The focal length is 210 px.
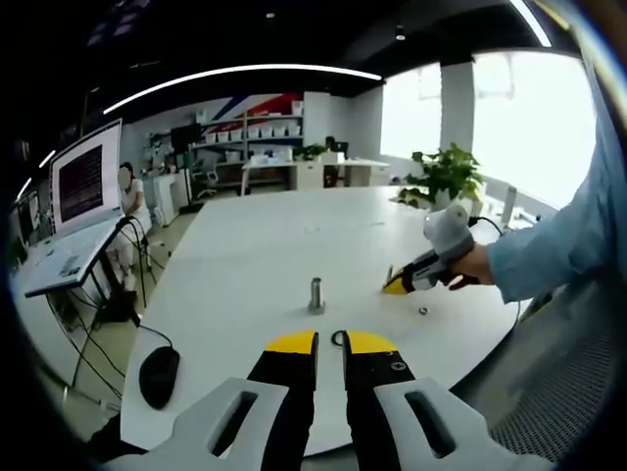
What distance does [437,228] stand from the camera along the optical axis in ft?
0.90

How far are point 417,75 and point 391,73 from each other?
923 mm

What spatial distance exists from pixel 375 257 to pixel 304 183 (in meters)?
2.71

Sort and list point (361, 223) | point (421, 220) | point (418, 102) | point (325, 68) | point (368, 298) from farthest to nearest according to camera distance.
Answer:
point (325, 68)
point (418, 102)
point (421, 220)
point (361, 223)
point (368, 298)

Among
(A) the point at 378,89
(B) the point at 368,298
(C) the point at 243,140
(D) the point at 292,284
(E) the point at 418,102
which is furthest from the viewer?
(C) the point at 243,140

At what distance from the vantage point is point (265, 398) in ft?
0.16

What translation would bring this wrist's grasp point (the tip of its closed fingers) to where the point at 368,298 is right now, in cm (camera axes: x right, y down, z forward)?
(8.8, 6.6, 27.0)

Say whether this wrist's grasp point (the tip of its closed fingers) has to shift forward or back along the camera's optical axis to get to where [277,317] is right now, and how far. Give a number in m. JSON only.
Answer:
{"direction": "forward", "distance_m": 0.221}

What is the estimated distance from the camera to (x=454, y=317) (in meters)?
0.33

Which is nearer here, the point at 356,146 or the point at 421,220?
the point at 421,220

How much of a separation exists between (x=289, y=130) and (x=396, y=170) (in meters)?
2.87

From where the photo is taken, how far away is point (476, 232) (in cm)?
73.0

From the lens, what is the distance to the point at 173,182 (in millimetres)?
2836

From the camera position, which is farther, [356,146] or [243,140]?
[356,146]

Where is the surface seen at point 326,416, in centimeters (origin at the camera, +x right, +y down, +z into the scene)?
(0.1, 21.7, 18.8)

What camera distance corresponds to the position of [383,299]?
1.284 ft

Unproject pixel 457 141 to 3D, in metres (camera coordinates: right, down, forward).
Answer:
(1.844, -1.379, 2.261)

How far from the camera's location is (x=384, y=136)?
401.8cm

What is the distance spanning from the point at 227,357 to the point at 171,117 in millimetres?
6381

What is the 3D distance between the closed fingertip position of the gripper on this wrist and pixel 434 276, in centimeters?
24.7

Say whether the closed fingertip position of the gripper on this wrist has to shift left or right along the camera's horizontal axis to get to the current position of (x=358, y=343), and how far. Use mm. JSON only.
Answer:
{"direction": "right", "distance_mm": 19}

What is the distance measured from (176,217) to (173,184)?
621mm

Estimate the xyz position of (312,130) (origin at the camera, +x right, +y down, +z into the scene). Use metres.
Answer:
(-0.360, -2.858, 4.880)

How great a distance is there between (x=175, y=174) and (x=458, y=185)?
4.05 metres

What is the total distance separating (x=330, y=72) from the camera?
397.8cm

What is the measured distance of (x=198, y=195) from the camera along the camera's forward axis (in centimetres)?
394.2
